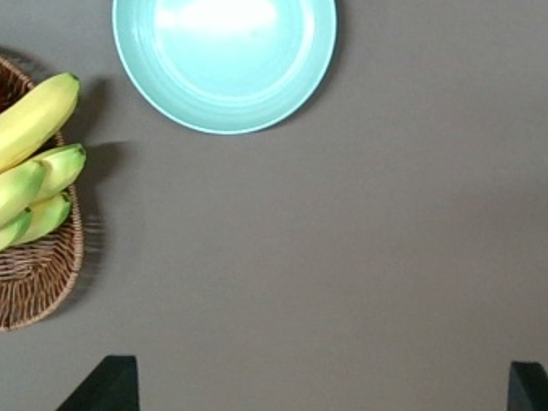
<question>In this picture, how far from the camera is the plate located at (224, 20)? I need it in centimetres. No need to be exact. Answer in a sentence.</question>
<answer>That's 57 cm.</answer>
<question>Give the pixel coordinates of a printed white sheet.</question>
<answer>I don't see the printed white sheet anywhere in the frame.</answer>
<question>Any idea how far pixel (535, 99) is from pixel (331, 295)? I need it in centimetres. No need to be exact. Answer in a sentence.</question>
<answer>It's about 27 cm.</answer>
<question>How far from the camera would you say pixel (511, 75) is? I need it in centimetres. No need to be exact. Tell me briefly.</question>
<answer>Looks like 54 cm.</answer>
